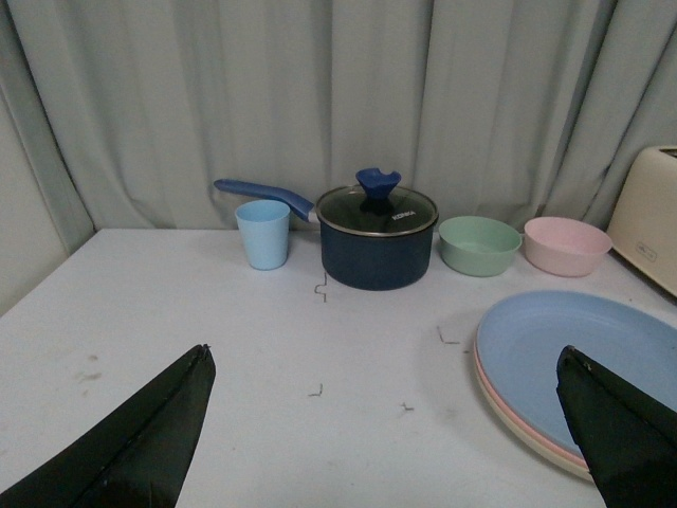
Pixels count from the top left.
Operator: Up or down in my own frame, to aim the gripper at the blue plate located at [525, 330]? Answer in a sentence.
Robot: In the end effector's frame, the vertical direction toward the blue plate located at [525, 330] is down.
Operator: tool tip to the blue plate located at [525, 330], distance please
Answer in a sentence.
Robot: The blue plate located at [525, 330] sits 17.4 in from the gripper's fingertips.
